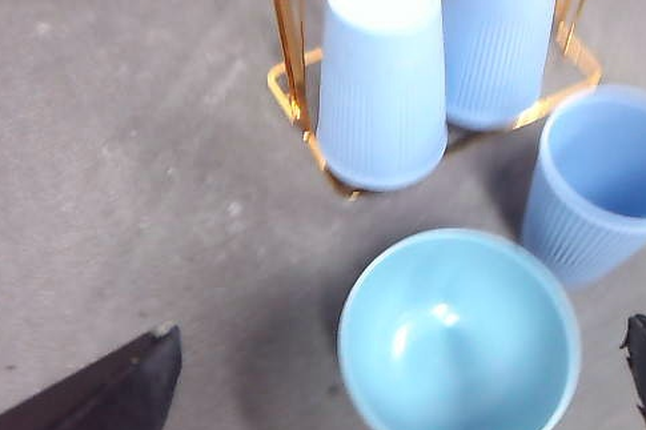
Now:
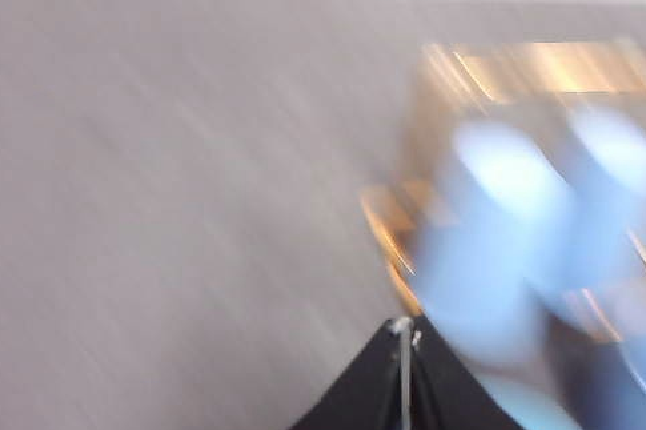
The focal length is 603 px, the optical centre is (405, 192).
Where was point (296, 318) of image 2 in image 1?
[213, 210]
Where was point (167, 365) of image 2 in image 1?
[88, 293]
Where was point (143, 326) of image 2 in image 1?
[51, 261]
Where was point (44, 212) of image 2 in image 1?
out of view
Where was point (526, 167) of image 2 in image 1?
out of view
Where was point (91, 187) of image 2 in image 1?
out of view
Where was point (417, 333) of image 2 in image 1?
on the gripper
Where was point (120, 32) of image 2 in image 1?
out of view
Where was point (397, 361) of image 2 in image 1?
on the gripper
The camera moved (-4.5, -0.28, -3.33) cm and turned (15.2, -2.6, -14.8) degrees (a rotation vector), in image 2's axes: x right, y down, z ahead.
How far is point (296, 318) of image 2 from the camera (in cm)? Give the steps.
Match in image 1: (213, 210)
Lens distortion: small
Without the rotation = (213, 210) rotated by (-15.2, 2.6, 14.8) degrees = (218, 324)
Shift in x = 218 - 296 = -78 px
Pixels from centre = 218 - 405 = -187 px
Depth = (focal length * move right - pixels from centre * move ahead) / shift = (603 * (-4.5) - (-187) * (-3.33)) / (-78) = (-2713.5 - 622.71) / (-78) = -3336.21 / (-78) = 42.8 cm
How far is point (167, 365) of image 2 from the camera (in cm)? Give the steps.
Match in image 1: (88, 293)
Lens distortion: small
Without the rotation = (88, 293) rotated by (-15.2, 2.6, 14.8) degrees = (66, 375)
Shift in x = 66 - 167 = -101 px
Pixels from centre = 66 - 405 = -339 px
Depth = (focal length * move right - pixels from centre * move ahead) / shift = (603 * (-4.5) - (-339) * (-3.33)) / (-101) = (-2713.5 - 1128.87) / (-101) = -3842.37 / (-101) = 38.0 cm
